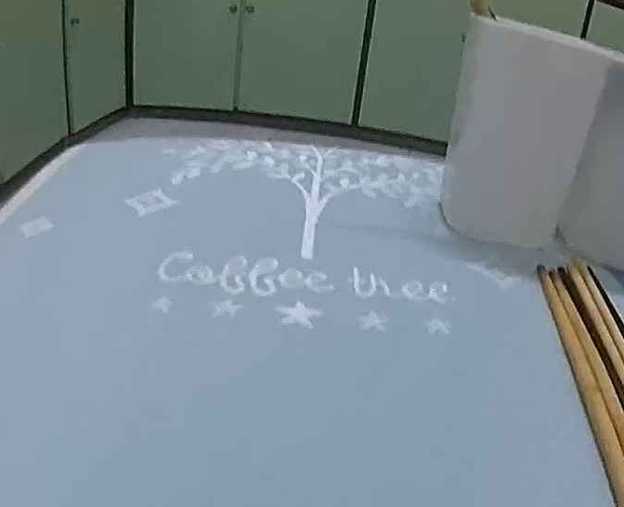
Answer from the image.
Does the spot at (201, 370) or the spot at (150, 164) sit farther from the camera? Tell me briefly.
I think the spot at (150, 164).
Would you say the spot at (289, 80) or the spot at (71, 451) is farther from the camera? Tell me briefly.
The spot at (289, 80) is further.
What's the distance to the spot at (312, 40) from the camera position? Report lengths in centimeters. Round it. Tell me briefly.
202 cm or so.
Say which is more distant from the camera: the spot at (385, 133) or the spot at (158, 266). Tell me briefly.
That's the spot at (385, 133).
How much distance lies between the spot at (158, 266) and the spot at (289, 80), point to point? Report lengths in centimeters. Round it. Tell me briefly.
It's about 197 cm.
